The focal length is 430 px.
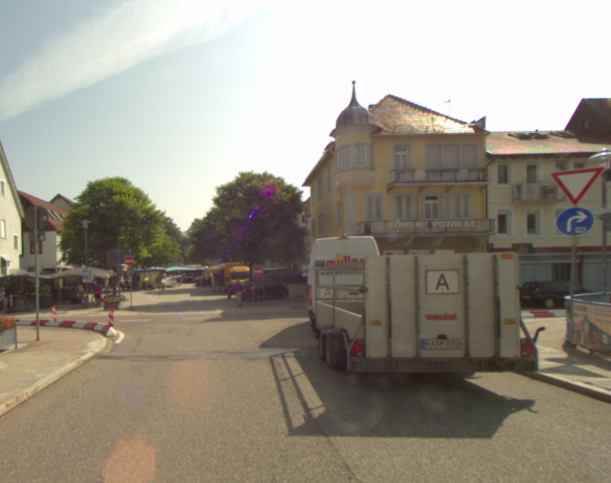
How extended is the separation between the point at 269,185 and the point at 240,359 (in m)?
25.2

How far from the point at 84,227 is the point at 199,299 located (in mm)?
9991

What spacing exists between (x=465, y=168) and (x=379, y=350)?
27.2m

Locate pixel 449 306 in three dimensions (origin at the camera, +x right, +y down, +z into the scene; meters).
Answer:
(1.66, 0.82, 5.75)

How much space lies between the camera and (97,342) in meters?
10.3

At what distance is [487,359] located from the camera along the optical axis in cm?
562

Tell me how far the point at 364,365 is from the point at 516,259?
27824 millimetres

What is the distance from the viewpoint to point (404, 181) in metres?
28.6

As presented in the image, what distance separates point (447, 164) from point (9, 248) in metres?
32.5

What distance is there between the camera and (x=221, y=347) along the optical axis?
1007 centimetres

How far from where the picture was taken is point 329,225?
3426cm

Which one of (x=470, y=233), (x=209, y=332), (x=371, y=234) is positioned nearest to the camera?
(x=209, y=332)

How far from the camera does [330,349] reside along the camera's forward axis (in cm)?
677

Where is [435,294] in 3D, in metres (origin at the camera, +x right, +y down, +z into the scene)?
(1.49, 0.67, 5.68)

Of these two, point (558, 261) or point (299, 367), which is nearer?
point (299, 367)

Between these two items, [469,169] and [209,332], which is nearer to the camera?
[209,332]

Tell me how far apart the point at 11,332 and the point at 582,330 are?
35.6 ft

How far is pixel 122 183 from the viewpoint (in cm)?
3283

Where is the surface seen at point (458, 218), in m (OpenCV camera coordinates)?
(9.08, -1.29, 30.10)

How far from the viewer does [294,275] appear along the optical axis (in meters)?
49.9

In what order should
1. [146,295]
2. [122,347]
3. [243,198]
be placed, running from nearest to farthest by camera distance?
[122,347], [243,198], [146,295]

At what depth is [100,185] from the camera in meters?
30.4
